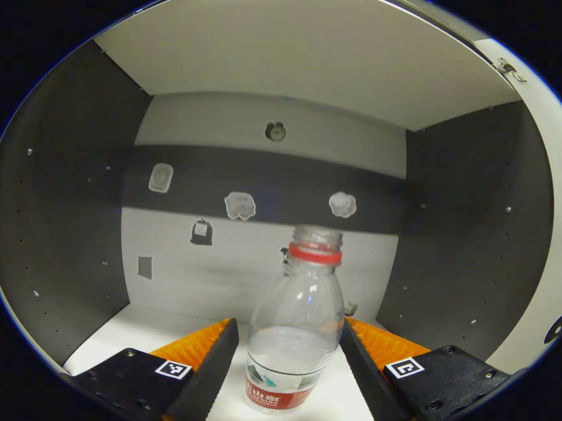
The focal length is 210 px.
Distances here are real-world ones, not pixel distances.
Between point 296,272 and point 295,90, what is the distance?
11.78 inches

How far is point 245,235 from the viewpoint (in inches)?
11.63

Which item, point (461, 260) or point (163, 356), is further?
point (461, 260)

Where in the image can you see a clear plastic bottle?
(293, 334)

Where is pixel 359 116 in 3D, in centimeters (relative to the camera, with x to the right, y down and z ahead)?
(13.5, -19.1, 30.9)

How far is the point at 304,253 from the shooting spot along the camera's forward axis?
0.100 m

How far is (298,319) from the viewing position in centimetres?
9.7

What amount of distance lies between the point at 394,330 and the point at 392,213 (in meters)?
0.247

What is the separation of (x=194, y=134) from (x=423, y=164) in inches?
14.86

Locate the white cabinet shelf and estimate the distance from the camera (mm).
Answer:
[137, 334], 198 mm

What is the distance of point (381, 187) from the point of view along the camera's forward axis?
316 millimetres

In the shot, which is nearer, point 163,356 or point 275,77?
point 163,356

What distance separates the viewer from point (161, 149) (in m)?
0.273

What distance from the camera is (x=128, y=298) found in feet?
0.893

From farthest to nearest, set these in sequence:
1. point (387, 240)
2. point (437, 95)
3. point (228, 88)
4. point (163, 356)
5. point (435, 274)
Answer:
point (387, 240)
point (228, 88)
point (435, 274)
point (437, 95)
point (163, 356)

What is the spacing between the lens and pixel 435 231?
0.801 feet

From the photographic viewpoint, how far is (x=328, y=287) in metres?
0.104

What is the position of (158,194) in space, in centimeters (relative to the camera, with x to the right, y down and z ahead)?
(-18.8, -3.1, 27.5)

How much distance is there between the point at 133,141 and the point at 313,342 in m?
0.382
